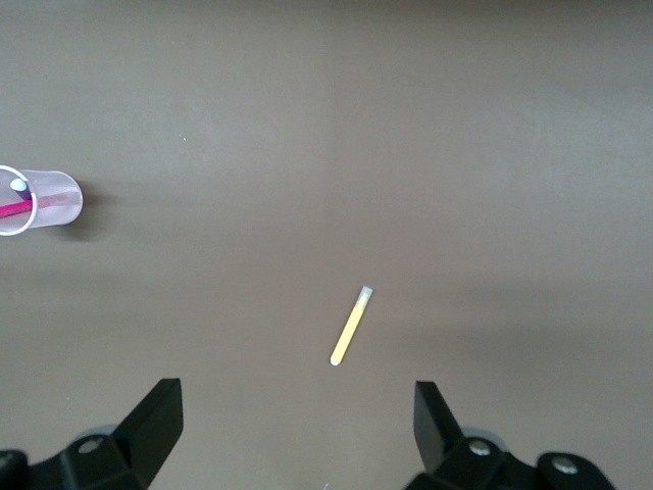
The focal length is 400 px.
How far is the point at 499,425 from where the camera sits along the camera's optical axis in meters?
0.607

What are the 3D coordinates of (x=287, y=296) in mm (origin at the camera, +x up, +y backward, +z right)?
(-75, -594, -63)

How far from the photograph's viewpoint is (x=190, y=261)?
1.945ft

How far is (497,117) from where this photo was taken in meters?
0.544

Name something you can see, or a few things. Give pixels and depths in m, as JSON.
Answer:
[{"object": "holder", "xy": [40, 199], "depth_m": 0.499}]

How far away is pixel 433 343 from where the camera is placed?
59.4cm

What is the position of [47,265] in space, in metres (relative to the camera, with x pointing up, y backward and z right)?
(-0.030, -0.604, -0.435)

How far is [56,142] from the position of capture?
57.8 cm

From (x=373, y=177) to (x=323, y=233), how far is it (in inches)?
4.25

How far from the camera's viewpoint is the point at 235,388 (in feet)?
2.027

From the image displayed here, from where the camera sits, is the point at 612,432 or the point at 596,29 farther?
the point at 612,432

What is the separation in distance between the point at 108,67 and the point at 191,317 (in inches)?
15.06

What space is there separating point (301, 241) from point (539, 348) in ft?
1.279

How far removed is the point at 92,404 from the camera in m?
0.633

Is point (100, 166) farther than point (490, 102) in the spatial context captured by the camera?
Yes

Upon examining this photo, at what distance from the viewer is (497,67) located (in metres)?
0.535

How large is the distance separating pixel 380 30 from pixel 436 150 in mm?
181

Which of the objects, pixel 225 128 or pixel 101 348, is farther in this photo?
pixel 101 348
